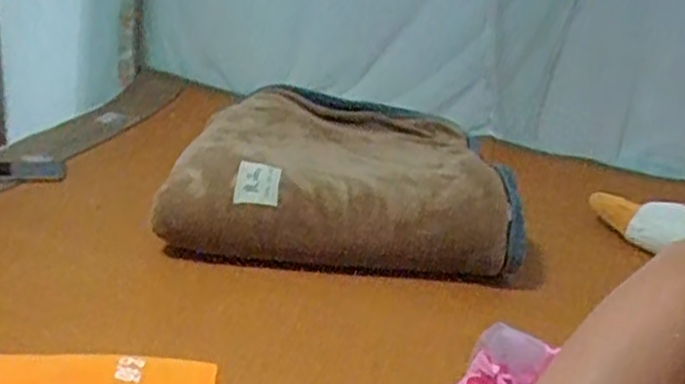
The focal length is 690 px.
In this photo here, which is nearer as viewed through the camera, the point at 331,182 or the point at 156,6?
the point at 331,182

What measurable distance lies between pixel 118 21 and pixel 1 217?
0.73m

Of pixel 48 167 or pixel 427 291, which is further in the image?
pixel 48 167

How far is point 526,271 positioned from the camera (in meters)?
1.10

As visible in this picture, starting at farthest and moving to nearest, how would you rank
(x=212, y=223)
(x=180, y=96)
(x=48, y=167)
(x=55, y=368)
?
(x=180, y=96) > (x=48, y=167) > (x=212, y=223) > (x=55, y=368)

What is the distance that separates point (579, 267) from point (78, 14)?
1315 millimetres

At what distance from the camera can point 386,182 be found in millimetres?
1090

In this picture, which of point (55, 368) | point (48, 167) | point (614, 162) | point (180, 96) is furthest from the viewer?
point (614, 162)

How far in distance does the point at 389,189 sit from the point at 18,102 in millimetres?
1407

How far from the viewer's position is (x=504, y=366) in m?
0.71

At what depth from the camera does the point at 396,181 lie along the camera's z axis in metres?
1.09

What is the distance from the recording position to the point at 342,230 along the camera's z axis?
1050mm

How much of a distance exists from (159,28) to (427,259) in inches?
53.65

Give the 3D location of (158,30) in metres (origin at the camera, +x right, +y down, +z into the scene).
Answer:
(-0.555, -0.488, 2.096)

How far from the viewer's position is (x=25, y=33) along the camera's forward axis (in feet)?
6.28

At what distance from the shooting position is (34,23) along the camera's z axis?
1873 millimetres

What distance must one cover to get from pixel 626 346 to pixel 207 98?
1.48 metres

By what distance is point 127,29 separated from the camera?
5.587 feet

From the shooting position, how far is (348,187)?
1087 millimetres

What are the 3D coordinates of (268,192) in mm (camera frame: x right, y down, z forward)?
(-110, 1, 1030)

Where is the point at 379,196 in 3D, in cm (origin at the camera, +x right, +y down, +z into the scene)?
(5.8, 0.8, 108.7)

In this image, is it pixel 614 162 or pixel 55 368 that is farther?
pixel 614 162

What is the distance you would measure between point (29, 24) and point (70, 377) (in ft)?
5.00
